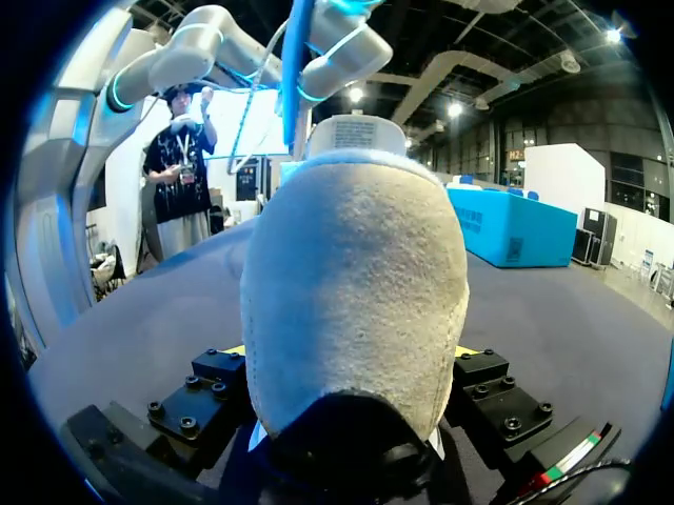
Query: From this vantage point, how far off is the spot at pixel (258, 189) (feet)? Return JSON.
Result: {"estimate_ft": 14.1}
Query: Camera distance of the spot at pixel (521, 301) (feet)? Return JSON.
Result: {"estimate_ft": 0.8}
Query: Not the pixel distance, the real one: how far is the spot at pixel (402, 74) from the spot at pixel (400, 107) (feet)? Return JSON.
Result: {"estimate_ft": 4.6}
